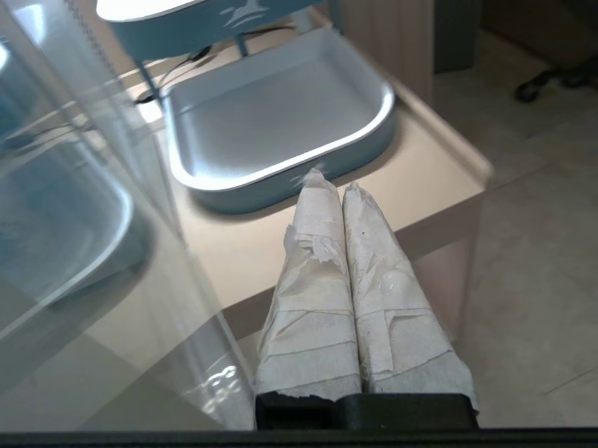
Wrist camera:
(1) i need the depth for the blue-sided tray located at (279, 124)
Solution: Depth: 2.3 feet.
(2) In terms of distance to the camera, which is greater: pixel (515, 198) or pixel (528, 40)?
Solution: Pixel (528, 40).
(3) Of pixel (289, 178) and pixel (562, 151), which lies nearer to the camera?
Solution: Pixel (289, 178) is nearer the lens.
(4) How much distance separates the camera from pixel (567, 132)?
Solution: Roughly 5.7 feet.
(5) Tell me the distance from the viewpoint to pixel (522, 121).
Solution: Close to 6.1 feet.
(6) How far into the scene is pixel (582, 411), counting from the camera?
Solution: Pixel (582, 411) sits about 3.7 feet away.
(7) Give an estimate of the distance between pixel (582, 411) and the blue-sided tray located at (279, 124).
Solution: Just about 3.8 feet.
